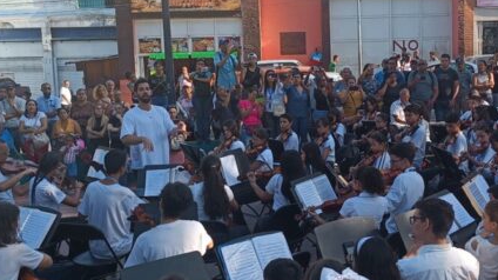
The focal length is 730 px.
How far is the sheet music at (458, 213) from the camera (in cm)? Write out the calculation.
Edge pixels: (447, 192), (463, 228)
True size ≈ 34.0 cm
Apparent size = √((463 - 447)² + (228 - 192)²) = 39 px
Distance = focal length · true size / apparent size = 730 · 34.0 / 39 = 636.4 cm
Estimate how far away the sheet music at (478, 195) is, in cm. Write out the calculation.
Edge pixels: (464, 183), (482, 214)
True size ≈ 33.0 cm
Apparent size = √((482 - 464)² + (214 - 183)²) = 36 px
Distance = focal length · true size / apparent size = 730 · 33.0 / 36 = 669.2 cm
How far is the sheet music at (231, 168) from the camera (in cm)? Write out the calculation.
Edge pixels: (225, 155), (234, 185)
True size ≈ 37.2 cm
Apparent size = √((234 - 225)² + (185 - 155)²) = 31 px
Distance = focal length · true size / apparent size = 730 · 37.2 / 31 = 876.0 cm
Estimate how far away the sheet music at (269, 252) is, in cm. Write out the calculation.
Edge pixels: (256, 254), (287, 242)
True size ≈ 23.5 cm
Apparent size = √((287 - 256)² + (254 - 242)²) = 33 px
Distance = focal length · true size / apparent size = 730 · 23.5 / 33 = 519.8 cm
